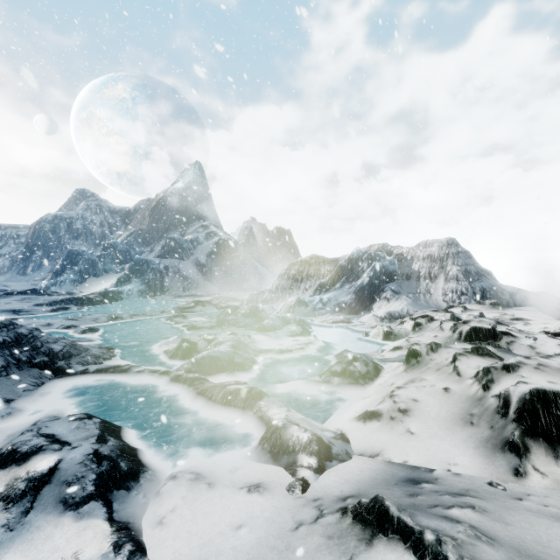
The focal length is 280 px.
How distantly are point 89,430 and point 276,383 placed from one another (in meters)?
4.08

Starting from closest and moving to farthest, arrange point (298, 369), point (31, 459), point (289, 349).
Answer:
point (31, 459) → point (298, 369) → point (289, 349)

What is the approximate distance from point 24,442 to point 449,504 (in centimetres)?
488

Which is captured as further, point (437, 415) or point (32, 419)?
point (32, 419)

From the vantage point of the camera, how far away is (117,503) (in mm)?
3018

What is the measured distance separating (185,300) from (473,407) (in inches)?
1246

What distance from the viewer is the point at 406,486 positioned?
2.92 meters

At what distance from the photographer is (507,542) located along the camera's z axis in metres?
1.84

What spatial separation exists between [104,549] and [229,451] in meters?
2.08

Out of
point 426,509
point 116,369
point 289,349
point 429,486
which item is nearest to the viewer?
point 426,509

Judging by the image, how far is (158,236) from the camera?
2389 inches

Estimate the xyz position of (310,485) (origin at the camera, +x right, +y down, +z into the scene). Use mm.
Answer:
(340, 2313, 3156)

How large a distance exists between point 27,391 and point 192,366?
3.39 m

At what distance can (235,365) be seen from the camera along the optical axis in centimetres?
762

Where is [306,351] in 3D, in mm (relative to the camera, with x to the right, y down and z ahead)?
(929, 2481, 9742)

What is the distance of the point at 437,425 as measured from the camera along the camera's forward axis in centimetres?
395

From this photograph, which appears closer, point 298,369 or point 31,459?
point 31,459

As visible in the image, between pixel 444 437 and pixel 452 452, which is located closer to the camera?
pixel 452 452

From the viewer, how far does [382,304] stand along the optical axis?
18719mm

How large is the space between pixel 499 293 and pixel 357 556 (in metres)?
19.9

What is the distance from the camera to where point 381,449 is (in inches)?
151

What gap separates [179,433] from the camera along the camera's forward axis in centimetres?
495

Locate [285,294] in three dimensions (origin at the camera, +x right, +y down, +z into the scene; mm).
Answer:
(566, 1436, 27859)
